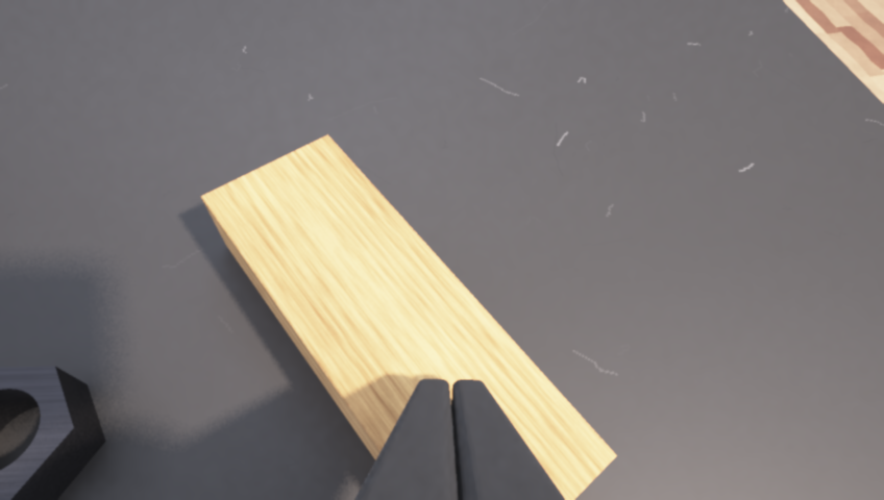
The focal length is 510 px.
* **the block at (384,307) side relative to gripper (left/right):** left
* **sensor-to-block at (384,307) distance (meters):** 0.137
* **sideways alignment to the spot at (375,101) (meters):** left by 0.027
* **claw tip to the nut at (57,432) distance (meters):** 0.097
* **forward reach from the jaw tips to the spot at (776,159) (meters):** 0.115
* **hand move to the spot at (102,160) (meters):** left by 0.126, up by 0.046, forward by 0.090
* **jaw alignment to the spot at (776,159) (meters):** right by 0.145, up by 0.043
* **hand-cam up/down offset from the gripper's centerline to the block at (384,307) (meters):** up by 0.013
